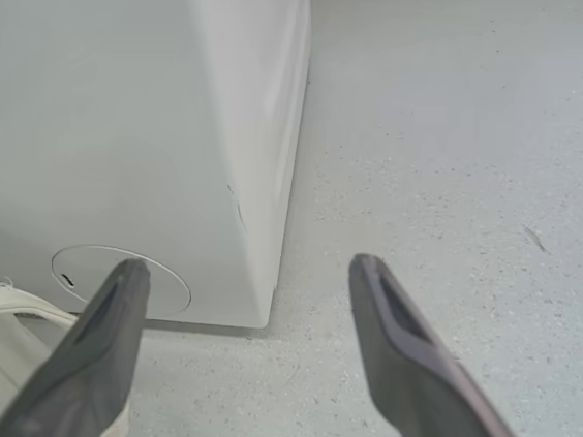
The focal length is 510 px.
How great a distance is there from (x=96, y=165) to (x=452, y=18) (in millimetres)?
638

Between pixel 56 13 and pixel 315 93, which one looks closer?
pixel 56 13

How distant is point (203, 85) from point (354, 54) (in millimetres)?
521

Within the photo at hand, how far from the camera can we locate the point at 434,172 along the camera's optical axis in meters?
0.563

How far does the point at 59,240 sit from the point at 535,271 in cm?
40.7

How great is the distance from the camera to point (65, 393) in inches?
2.77

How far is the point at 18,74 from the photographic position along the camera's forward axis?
0.745 feet

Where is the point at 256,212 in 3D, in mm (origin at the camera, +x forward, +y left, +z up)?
(334, 23, 4)

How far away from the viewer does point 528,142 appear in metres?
0.585

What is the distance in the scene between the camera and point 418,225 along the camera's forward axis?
51.8 centimetres

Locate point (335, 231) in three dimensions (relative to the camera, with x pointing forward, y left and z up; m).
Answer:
(0.516, -0.043, -0.013)

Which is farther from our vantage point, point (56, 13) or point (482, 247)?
point (482, 247)

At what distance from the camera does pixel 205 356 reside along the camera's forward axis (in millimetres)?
433

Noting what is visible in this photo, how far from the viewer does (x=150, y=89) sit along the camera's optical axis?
0.226m

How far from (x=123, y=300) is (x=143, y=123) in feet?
0.572

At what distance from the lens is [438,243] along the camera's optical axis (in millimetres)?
504

